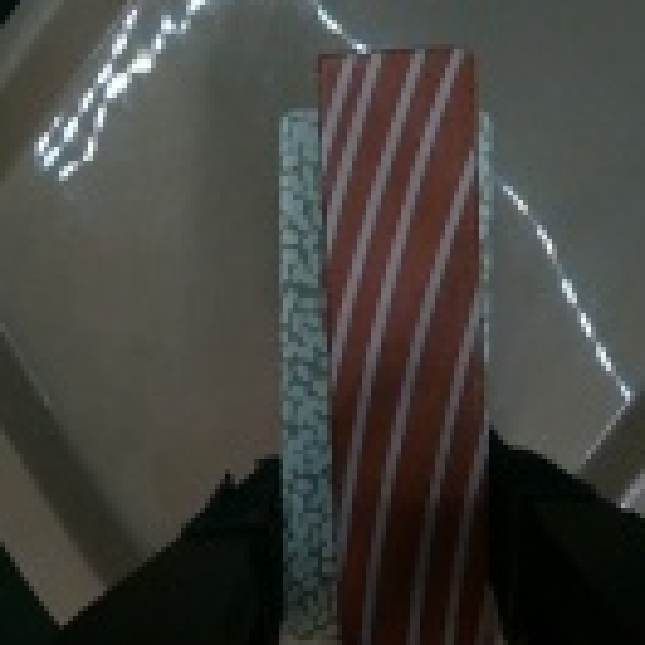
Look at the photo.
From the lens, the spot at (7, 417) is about 18 cm away.
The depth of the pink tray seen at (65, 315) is 19 cm.
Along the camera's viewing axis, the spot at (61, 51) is 19 cm out.
